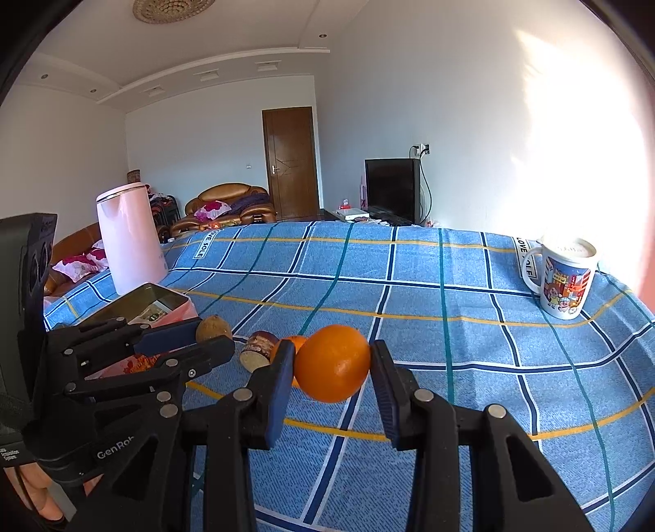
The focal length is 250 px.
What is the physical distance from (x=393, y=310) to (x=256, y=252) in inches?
10.82

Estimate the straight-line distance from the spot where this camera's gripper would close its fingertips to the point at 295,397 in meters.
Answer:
0.091

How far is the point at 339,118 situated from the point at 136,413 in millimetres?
3508

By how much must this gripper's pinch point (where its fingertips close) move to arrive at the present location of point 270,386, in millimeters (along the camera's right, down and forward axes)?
(-22, 0, -47)

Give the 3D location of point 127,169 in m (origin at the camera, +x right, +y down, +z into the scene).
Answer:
(-3.603, -1.994, 3.025)

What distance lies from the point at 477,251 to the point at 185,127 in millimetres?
4641

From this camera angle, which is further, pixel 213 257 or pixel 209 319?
pixel 213 257

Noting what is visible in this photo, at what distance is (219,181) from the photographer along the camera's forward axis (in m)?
3.710

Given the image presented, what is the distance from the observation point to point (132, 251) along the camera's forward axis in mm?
376

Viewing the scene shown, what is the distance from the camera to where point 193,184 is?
3575 mm

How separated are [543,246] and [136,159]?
16.663 ft

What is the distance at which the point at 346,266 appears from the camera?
1.270 feet

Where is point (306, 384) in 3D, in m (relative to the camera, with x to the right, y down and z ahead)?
(-0.011, 0.047, 0.107)

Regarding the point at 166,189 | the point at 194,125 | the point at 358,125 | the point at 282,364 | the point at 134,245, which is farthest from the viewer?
the point at 166,189

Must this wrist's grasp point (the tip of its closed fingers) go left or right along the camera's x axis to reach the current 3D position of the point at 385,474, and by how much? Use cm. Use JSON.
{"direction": "right", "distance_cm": 3.4}

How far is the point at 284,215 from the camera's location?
14.271 ft

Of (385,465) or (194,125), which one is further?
(194,125)

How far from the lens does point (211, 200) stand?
11.041ft

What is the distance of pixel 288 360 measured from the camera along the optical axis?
10.3 centimetres

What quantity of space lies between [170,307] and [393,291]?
32.7cm

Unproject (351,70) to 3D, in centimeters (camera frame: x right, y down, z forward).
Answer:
(23.5, -239.7, 209.5)

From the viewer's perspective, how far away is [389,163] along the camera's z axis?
164.6cm

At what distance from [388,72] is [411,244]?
2.060m

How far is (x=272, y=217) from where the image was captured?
10.718 feet

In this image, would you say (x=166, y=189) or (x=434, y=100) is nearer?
(x=434, y=100)

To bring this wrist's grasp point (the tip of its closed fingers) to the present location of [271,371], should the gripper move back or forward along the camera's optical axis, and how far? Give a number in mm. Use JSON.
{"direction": "back", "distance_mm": 38}

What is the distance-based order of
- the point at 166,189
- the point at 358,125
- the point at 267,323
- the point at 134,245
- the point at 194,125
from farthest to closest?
the point at 166,189 > the point at 194,125 > the point at 358,125 > the point at 134,245 > the point at 267,323
